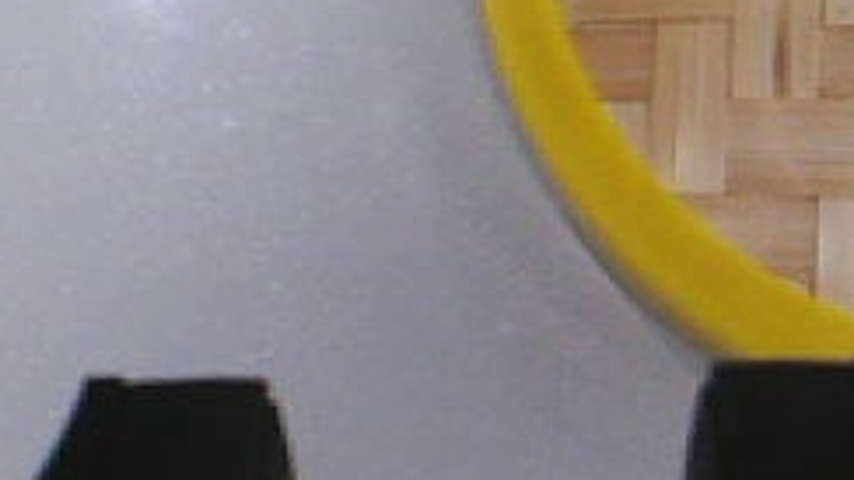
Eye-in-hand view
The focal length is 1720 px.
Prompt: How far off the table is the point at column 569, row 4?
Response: 22 millimetres

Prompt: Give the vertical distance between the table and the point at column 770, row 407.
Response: 216 millimetres

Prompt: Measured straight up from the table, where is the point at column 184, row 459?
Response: 226 millimetres

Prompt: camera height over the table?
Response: 320 millimetres

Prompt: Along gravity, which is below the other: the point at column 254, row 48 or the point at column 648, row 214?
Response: The point at column 254, row 48

